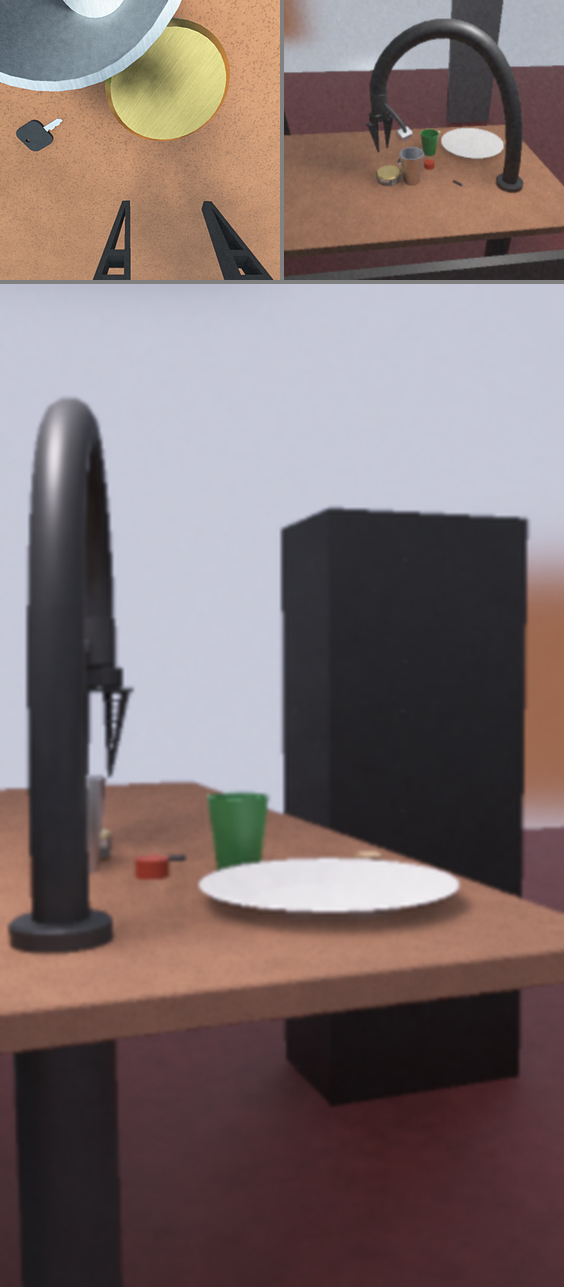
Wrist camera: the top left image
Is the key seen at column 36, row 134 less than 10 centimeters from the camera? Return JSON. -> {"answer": false}
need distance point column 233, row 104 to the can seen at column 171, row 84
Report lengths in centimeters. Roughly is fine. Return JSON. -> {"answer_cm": 8}
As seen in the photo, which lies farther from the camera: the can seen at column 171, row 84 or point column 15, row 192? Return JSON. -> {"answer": "point column 15, row 192"}
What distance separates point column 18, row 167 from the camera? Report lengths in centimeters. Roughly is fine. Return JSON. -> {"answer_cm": 22}
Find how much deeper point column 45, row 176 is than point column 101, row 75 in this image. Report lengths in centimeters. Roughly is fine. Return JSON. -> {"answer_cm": 16}
